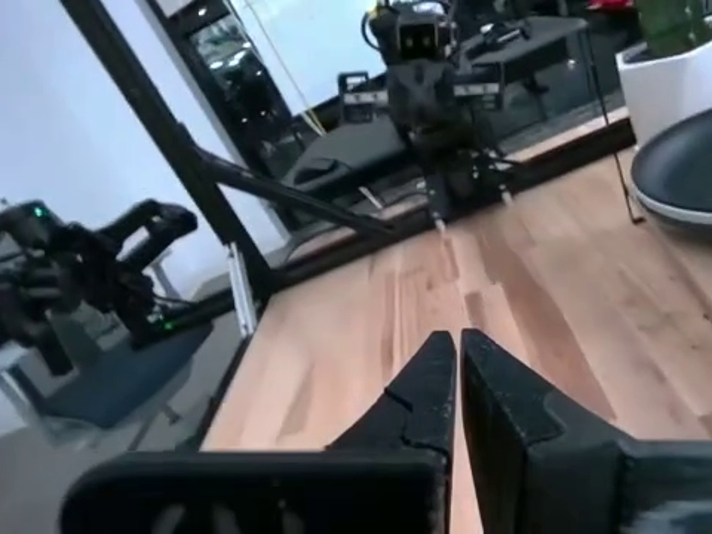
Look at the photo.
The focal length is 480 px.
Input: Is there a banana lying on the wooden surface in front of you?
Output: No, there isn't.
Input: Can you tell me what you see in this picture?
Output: My black gripper fingers are over a light wooden tabletop edged by a black metal frame, with dark robotic equipment beyond it and a white pot holding a green plant beside a dark round dish on the right.
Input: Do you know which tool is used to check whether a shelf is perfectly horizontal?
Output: A spirit level.
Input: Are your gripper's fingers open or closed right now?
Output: My gripper is closed, or very nearly so, with the fingertips almost touching.
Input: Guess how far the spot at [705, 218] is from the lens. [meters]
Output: approx. 0.314 metres
